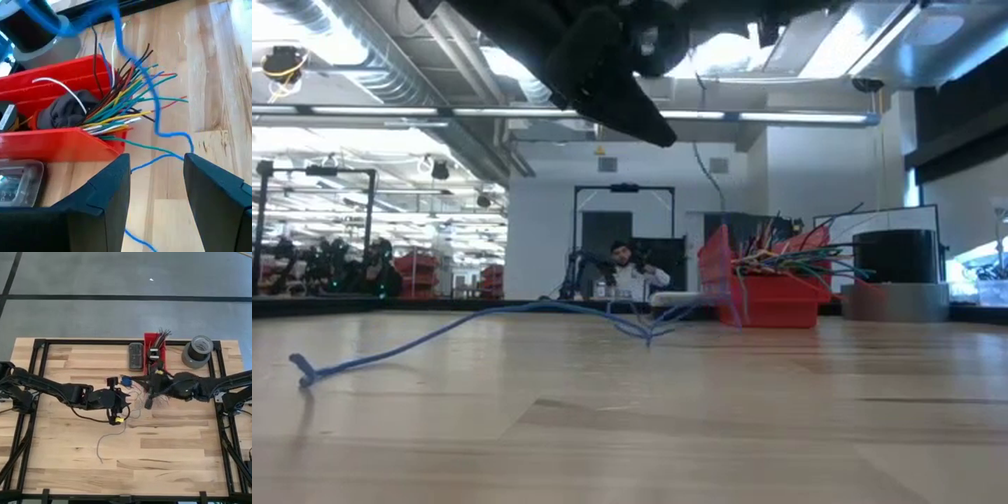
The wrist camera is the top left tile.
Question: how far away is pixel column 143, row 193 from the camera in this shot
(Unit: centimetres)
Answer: 26.5 centimetres

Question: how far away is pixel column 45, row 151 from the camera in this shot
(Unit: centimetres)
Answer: 29.1 centimetres

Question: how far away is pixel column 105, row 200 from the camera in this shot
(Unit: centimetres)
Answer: 6.2 centimetres

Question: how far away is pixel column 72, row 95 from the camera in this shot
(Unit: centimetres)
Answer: 29.4 centimetres

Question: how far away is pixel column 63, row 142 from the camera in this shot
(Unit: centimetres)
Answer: 25.2 centimetres

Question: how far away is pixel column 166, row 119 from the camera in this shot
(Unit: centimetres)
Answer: 30.9 centimetres

